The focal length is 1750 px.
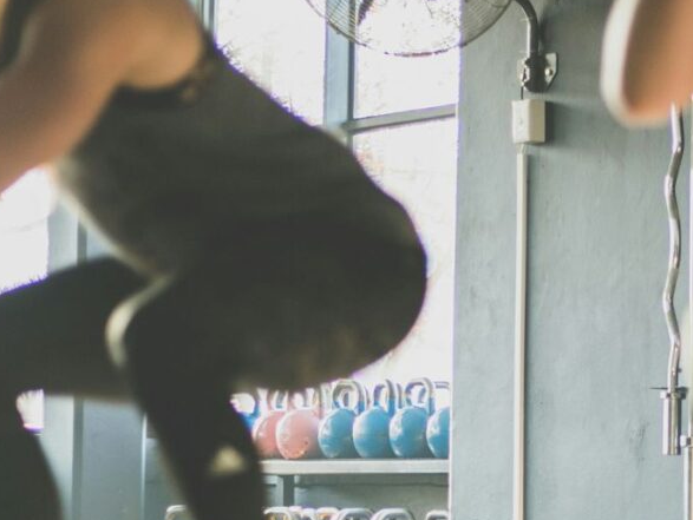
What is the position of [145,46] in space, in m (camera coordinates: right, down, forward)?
(-0.20, -0.21, 1.76)

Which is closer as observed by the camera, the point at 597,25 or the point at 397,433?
the point at 597,25

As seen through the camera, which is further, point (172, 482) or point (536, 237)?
point (536, 237)

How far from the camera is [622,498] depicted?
16.6 feet

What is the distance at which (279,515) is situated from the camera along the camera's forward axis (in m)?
6.98

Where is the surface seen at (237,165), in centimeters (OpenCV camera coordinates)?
(-12, -10, 188)

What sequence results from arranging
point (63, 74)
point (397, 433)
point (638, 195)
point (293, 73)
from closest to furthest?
point (63, 74) < point (638, 195) < point (397, 433) < point (293, 73)

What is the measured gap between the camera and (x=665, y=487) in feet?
16.2

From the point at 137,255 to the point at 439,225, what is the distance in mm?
5287

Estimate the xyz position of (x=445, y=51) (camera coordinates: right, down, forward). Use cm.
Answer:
(28, -59, 499)

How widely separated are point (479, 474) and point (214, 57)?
3807 mm

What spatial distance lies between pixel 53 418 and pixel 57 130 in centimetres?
575

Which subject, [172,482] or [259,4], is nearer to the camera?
[172,482]

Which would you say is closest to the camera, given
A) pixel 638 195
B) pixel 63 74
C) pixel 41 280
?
pixel 63 74

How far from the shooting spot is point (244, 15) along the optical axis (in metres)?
8.17

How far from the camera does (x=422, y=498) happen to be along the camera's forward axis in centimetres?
702

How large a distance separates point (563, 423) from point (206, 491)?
3.57 m

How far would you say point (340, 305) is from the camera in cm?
192

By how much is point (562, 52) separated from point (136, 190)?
3.65 metres

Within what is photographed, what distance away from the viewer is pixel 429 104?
7281mm

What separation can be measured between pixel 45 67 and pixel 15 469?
1.73ft

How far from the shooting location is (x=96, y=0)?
1.73 meters

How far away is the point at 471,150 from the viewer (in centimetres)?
567
